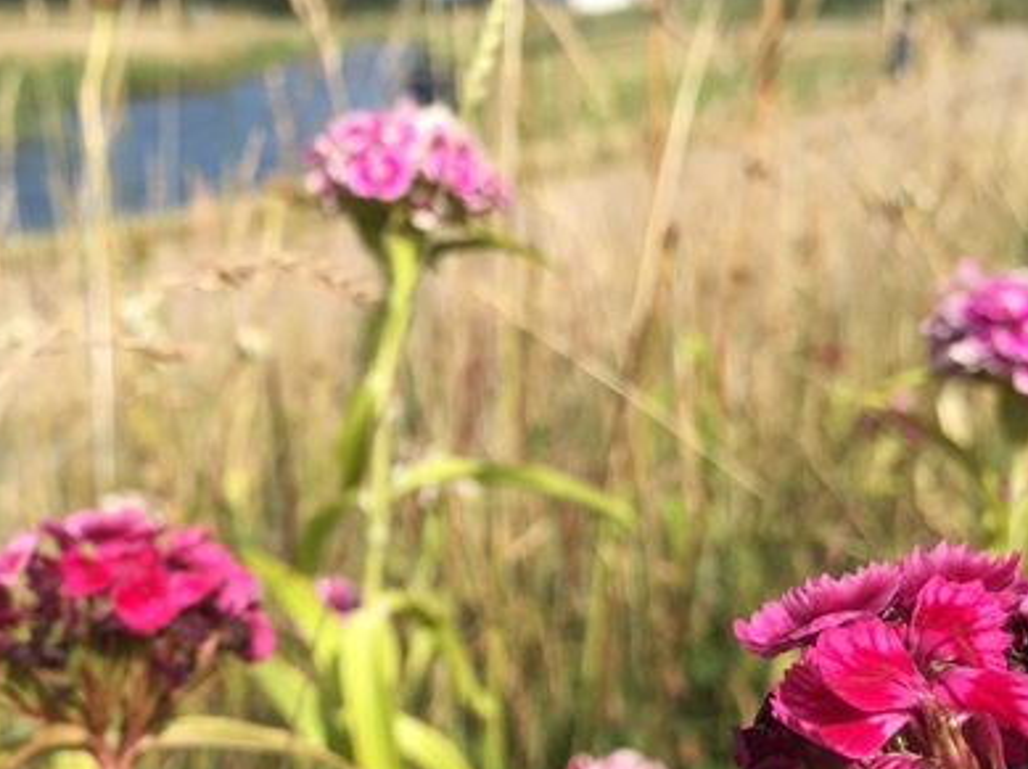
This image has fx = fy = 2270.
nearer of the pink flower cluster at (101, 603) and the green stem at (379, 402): The pink flower cluster
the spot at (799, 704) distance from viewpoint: 36.0 cm
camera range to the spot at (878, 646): 35.9 cm
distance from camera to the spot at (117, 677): 47.6 cm
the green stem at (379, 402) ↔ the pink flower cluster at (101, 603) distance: 16.1 cm
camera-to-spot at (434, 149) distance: 64.1 cm
